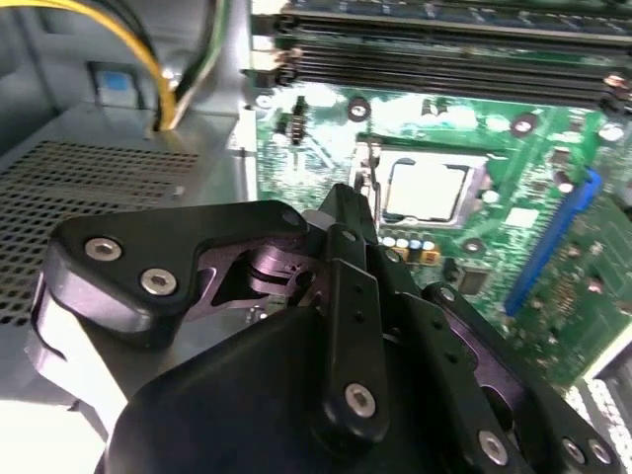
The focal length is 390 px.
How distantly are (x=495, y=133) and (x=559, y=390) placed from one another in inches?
4.98

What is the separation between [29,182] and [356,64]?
0.134 meters

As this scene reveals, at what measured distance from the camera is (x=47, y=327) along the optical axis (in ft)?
0.245

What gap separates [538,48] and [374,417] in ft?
0.503

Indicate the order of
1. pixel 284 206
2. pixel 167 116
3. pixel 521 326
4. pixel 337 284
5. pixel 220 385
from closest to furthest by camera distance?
pixel 220 385 < pixel 337 284 < pixel 284 206 < pixel 167 116 < pixel 521 326

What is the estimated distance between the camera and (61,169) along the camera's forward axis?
0.497 feet

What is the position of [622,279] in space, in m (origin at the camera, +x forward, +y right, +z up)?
(0.154, 0.122, -0.018)

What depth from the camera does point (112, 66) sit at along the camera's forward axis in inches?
7.20

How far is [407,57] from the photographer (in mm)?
155

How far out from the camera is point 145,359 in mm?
68

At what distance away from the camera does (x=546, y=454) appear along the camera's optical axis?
78mm

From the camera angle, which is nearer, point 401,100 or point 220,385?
point 220,385

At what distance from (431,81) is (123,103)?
147 millimetres

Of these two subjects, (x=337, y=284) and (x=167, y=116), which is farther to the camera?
(x=167, y=116)

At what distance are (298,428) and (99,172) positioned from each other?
13.2 cm

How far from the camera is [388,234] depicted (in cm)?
21.5

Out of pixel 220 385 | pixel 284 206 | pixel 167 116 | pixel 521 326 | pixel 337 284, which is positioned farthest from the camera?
pixel 521 326

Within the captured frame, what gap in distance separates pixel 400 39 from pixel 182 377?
14.3cm

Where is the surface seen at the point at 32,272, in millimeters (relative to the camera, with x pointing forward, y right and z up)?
(113, -83, -11)

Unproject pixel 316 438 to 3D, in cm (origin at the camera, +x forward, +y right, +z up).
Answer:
(6.2, 0.0, -3.3)

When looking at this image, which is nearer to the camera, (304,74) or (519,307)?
(304,74)

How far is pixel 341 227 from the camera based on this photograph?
0.123 m

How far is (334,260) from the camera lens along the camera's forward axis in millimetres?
100
